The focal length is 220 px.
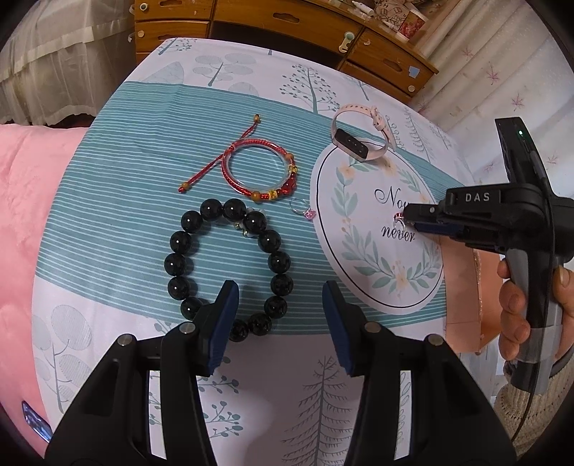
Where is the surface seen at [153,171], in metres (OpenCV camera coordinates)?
(-0.103, -0.043, 0.152)

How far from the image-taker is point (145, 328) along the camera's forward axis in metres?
0.113

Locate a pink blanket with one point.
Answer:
[32,222]

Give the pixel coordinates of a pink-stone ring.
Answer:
(303, 210)

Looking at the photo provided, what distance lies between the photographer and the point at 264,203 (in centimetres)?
17.1

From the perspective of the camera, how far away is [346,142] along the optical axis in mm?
218

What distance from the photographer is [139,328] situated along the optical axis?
11.1cm

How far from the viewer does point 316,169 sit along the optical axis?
0.658 ft

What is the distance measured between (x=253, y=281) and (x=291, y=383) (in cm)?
8.1

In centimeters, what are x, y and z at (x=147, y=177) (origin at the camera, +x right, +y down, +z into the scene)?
(-10.7, -3.8, 14.9)

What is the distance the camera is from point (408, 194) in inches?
9.24

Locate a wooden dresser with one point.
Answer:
(287, 25)

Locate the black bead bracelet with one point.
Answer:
(229, 265)

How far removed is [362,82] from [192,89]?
0.293 m

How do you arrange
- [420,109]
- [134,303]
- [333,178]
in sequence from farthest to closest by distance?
[420,109], [333,178], [134,303]

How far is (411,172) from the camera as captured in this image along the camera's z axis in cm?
25.5

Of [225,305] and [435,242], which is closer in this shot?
[225,305]

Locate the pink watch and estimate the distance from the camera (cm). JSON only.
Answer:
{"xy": [358, 132], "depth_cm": 24.6}

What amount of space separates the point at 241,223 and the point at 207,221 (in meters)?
0.024

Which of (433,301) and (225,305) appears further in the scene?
(433,301)

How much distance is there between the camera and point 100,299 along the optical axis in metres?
0.108

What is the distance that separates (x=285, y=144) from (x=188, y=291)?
154 mm

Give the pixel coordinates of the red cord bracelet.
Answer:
[258, 172]
